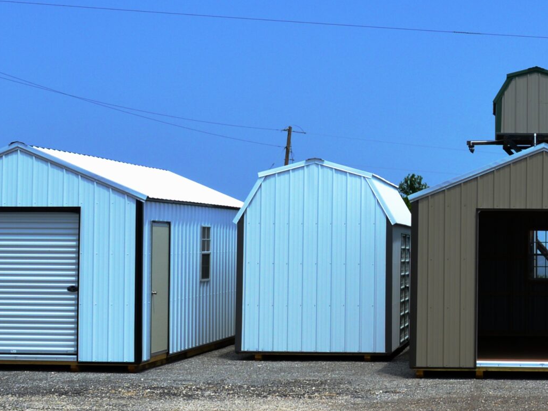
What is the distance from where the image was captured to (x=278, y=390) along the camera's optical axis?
14760 millimetres

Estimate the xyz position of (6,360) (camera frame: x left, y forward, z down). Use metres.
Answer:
(3.87, 17.82, 2.26)

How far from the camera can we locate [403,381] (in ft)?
51.9

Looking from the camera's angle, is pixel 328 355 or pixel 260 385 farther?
pixel 328 355

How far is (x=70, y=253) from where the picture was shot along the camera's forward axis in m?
17.8

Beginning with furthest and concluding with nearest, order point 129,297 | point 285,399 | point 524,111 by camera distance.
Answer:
point 524,111 → point 129,297 → point 285,399

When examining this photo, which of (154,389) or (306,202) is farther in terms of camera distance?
(306,202)

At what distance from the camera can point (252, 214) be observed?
61.7 feet

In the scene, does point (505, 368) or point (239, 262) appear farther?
point (239, 262)

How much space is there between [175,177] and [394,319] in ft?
23.7

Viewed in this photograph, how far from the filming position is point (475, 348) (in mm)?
16027

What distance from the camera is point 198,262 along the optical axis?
796 inches

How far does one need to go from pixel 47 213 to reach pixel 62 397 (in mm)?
4076

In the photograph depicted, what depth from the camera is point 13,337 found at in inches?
705

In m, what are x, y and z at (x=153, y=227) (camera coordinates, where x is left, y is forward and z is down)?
(1.77, 17.85, 0.33)

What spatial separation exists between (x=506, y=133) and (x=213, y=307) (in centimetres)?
704

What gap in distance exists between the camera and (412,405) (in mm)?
13200

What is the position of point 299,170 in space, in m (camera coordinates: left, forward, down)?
(-0.41, 18.81, -0.56)

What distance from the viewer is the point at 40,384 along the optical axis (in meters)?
16.0

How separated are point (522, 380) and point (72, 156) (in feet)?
26.1

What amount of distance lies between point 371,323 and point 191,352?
3.24m

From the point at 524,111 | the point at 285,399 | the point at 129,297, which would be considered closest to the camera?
the point at 285,399

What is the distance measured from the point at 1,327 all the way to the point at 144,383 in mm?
3117
